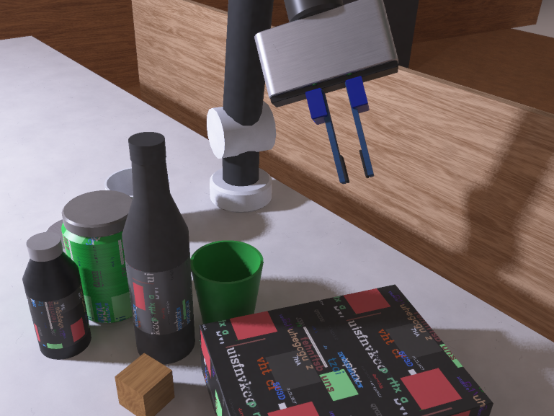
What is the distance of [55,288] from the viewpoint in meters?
0.52

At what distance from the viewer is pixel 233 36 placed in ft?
2.24

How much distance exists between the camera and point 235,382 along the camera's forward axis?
0.47 m

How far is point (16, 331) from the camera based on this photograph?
1.949 ft

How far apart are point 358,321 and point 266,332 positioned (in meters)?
0.09

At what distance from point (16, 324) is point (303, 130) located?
85.8cm

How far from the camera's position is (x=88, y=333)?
0.58 metres

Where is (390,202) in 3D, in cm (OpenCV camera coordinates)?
(23.7, -1.1, 118.4)

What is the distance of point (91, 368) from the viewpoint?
55.3 centimetres

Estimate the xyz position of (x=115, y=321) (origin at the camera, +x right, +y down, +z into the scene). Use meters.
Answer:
(-0.173, 0.121, 0.602)

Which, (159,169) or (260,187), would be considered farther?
(260,187)

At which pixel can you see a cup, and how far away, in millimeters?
(226, 269), 610 millimeters

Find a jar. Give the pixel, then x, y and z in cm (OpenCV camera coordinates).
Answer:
[99,251], at (-17.5, 4.3, 55.4)

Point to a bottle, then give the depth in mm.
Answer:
(55,298), 524 mm

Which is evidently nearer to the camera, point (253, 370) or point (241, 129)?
point (253, 370)

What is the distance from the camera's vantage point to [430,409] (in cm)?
45.0

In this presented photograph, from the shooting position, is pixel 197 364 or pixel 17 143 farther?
pixel 17 143

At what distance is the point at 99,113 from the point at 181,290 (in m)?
0.70

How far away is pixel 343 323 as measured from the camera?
20.96 inches

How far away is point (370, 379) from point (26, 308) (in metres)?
0.39
